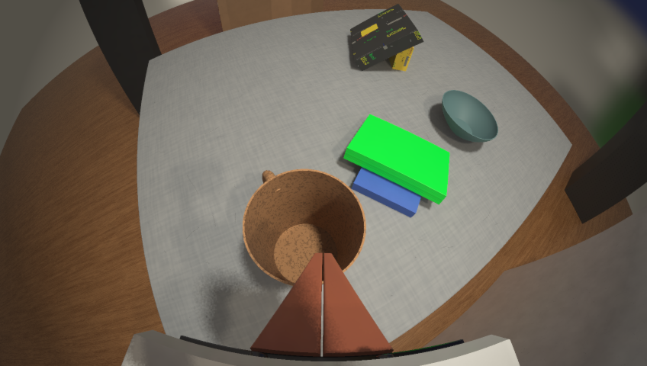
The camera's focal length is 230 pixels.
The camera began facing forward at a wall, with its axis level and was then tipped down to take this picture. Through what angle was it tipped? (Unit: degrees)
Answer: 61
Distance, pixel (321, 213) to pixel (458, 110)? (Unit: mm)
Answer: 368
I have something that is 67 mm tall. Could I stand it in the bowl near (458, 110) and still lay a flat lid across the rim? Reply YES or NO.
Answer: NO
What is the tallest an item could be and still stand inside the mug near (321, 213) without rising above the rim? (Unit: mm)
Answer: 116
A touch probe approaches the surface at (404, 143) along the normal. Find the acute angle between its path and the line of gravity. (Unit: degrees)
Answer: 12
